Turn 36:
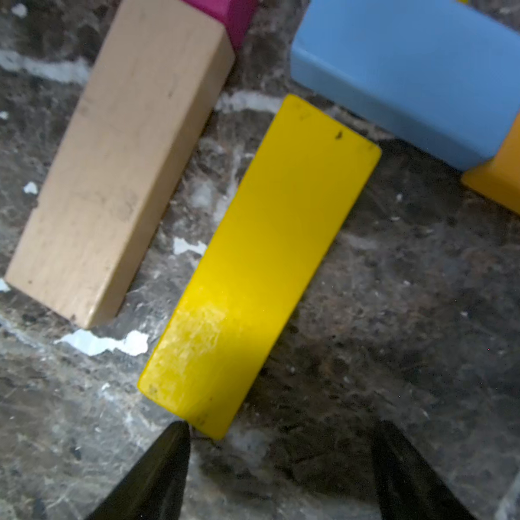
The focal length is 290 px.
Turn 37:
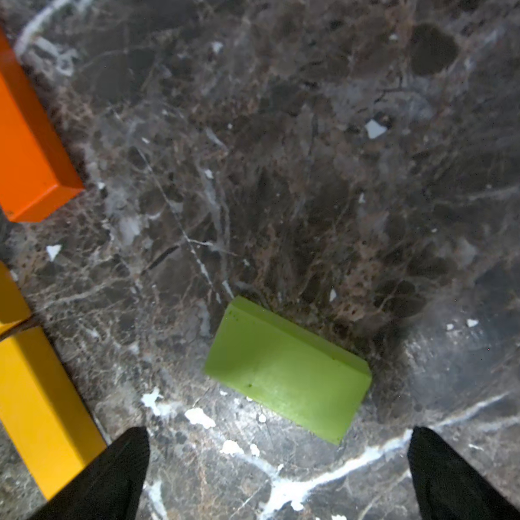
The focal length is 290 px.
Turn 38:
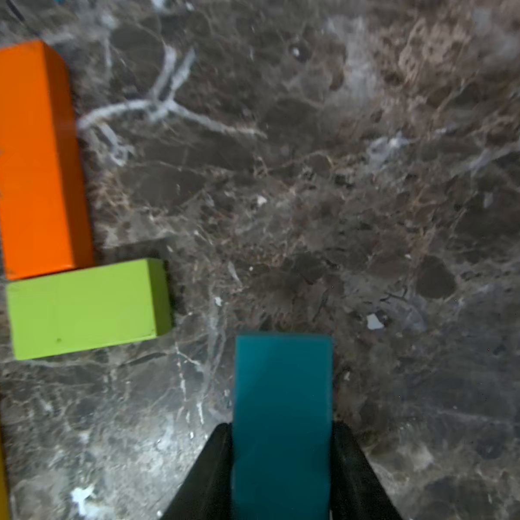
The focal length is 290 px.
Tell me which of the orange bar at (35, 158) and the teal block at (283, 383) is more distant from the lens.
Ranking the orange bar at (35, 158) and the teal block at (283, 383) by depth, the farther comes out as the orange bar.
